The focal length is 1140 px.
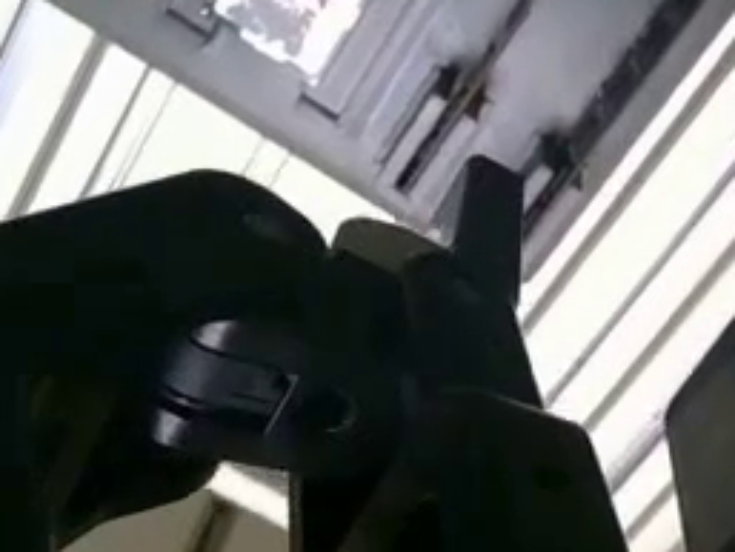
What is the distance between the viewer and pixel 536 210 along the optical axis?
0.327 meters

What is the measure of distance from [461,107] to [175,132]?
9.3 cm

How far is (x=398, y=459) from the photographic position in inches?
3.98

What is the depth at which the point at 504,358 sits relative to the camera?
0.365 feet

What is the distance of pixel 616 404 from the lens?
378 mm

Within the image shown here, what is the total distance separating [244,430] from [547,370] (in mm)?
285

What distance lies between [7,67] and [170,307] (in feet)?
0.955

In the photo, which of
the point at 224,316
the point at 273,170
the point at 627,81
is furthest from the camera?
the point at 273,170

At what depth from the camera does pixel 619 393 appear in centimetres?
37.5

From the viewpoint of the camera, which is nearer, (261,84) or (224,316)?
(224,316)

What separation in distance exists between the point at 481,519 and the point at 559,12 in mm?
255

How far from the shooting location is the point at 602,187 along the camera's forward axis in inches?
13.36

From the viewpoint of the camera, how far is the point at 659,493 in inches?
15.36

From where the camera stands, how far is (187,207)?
0.109 m

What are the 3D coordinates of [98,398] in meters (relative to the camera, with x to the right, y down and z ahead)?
(-0.020, 0.009, 0.090)

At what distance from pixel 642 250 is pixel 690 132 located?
0.135ft

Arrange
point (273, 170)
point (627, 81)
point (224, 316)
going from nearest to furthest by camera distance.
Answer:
1. point (224, 316)
2. point (627, 81)
3. point (273, 170)

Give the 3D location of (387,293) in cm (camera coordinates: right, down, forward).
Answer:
(0.2, 0.2, 11.2)

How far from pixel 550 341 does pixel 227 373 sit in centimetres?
28.3

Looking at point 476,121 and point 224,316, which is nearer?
point 224,316

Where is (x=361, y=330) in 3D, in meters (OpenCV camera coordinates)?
(0.000, 0.005, 0.105)

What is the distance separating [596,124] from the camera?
32.8 centimetres

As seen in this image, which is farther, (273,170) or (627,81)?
(273,170)
